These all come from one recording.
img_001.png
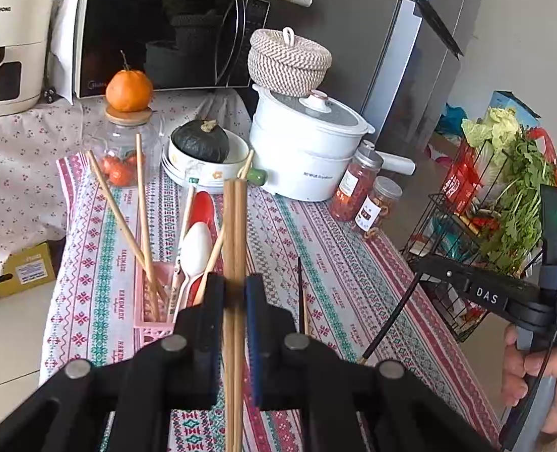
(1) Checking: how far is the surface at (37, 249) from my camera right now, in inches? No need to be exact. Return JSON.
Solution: {"value_in": 20}
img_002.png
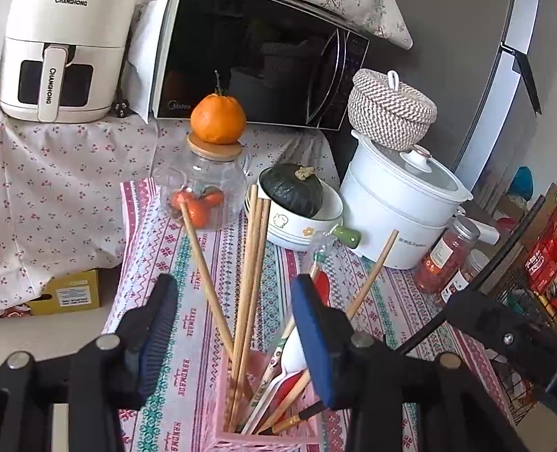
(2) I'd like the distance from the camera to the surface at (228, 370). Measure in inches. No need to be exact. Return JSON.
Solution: {"value_in": 8}
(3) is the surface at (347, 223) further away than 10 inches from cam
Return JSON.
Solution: {"value": true}
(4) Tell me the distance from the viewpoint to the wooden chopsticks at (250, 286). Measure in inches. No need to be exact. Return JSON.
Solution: {"value_in": 8}
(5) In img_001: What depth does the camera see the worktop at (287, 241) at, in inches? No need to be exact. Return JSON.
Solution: {"value_in": 21}
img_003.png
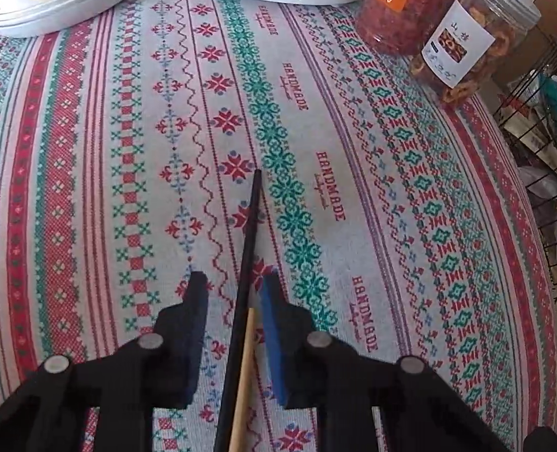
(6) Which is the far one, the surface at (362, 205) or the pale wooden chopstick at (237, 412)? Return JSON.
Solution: {"value": "surface at (362, 205)"}
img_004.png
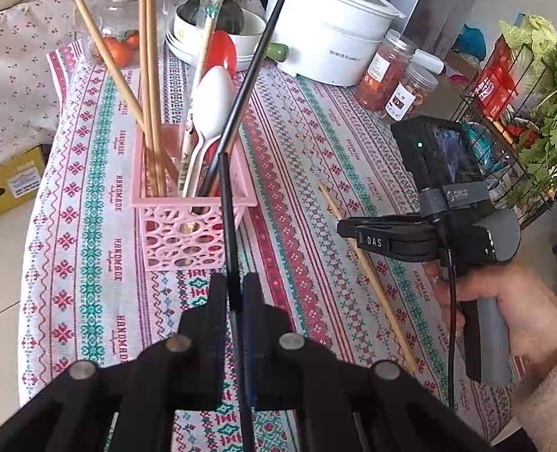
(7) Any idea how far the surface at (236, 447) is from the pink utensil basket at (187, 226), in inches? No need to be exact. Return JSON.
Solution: {"value_in": 7}
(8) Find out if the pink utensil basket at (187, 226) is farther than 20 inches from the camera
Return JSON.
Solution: {"value": false}
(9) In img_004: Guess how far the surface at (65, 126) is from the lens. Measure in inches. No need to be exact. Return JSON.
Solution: {"value_in": 11}
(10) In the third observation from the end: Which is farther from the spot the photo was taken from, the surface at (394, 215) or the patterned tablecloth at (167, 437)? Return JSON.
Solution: {"value": "surface at (394, 215)"}
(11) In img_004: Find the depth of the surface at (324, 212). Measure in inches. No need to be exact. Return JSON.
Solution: {"value_in": 13}
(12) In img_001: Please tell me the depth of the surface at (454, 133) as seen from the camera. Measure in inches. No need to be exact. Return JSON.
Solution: {"value_in": 93}
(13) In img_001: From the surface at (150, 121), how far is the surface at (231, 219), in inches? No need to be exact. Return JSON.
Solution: {"value_in": 17}
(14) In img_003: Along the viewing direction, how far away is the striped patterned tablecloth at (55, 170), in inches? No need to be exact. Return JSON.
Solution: {"value_in": 5}
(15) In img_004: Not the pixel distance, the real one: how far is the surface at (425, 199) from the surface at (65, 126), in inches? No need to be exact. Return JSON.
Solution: {"value_in": 15}
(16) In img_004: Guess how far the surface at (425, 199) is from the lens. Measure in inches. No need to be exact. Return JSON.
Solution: {"value_in": 8}
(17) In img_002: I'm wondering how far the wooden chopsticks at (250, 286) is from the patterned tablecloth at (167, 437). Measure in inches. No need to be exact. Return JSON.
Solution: {"value_in": 7}
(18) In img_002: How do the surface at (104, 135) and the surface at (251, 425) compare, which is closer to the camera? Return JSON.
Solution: {"value": "surface at (251, 425)"}
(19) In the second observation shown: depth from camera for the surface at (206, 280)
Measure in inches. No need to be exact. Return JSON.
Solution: {"value_in": 7}
